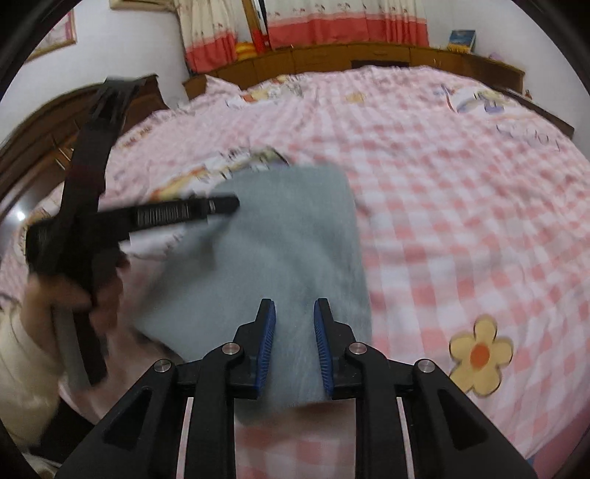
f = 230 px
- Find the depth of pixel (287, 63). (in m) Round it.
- The depth is 1.59 meters.
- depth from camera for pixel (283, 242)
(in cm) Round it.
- About 17 centimeters from the camera.
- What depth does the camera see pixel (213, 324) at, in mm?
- 138 millimeters.
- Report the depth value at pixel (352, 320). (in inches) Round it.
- Its depth is about 5 inches.
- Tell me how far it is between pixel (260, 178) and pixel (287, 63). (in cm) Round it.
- Around 213 centimeters.
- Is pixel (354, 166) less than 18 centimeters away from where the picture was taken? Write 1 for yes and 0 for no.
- 0
